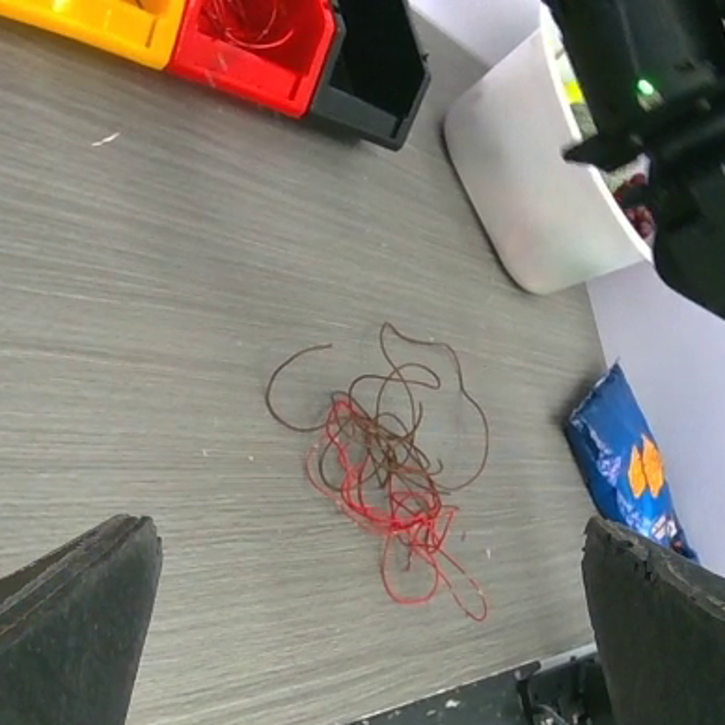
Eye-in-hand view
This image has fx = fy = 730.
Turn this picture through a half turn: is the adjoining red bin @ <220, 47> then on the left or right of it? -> right
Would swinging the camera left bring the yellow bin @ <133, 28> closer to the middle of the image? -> yes
